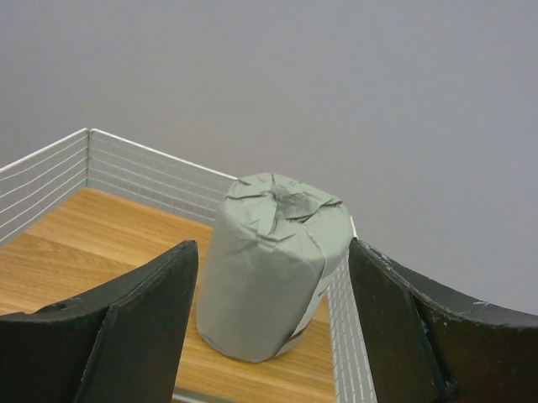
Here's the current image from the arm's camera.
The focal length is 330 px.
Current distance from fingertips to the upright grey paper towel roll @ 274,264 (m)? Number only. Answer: 0.055
